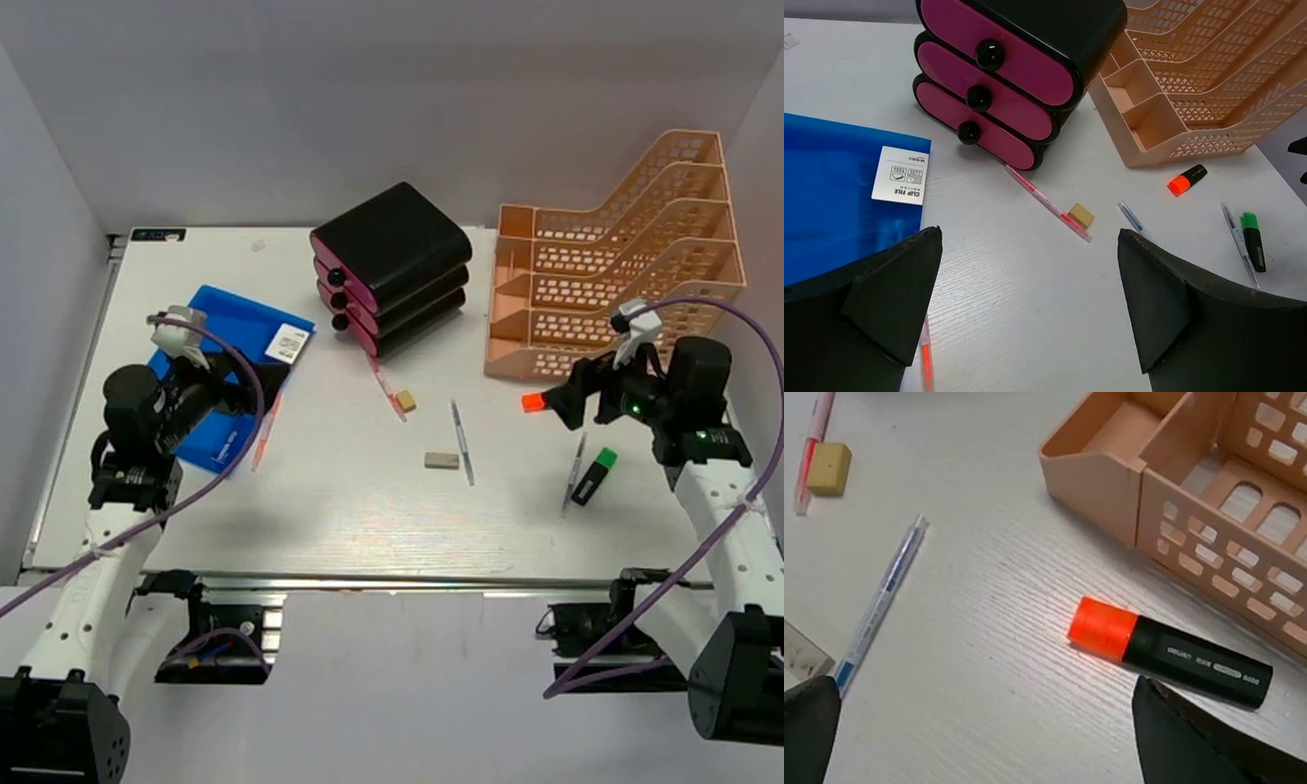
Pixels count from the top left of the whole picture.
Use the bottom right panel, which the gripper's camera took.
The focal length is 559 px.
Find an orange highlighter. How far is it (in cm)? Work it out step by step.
Pixel: (1168, 654)
Endpoints: (1071, 618), (1266, 692)
Size in the image = sqrt((1266 - 1071)^2 + (692 - 618)^2) = 209 px
Real size: about 10.6 cm
Distance from the camera = focal length * real size / size in the image = 559 * 10.6 / 209 = 28.4 cm
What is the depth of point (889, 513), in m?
0.359
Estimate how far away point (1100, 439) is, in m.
0.338
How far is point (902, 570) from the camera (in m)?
0.345
